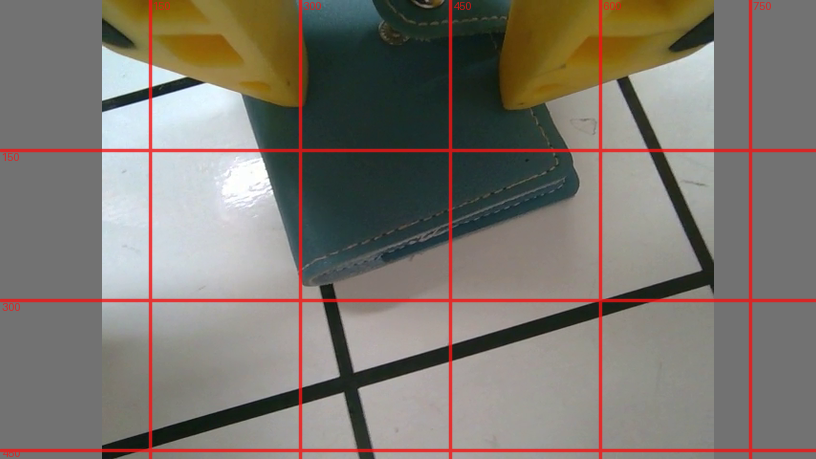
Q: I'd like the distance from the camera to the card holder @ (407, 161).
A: Looks like 9.0 cm.
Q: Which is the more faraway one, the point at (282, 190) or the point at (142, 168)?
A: That would be the point at (142, 168).
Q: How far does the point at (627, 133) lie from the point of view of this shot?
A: The point at (627, 133) sits about 10.8 cm away.
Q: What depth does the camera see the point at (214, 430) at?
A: Around 9.7 cm.
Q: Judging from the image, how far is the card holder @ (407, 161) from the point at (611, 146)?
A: Just about 6.2 cm.
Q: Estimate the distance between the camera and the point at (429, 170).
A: It's 8.9 cm away.
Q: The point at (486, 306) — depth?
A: It's 10.0 cm away.
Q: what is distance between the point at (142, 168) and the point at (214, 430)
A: 7.8 cm or so.
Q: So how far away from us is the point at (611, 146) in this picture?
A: About 10.8 cm.
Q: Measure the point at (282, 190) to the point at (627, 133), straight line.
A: 9.7 cm
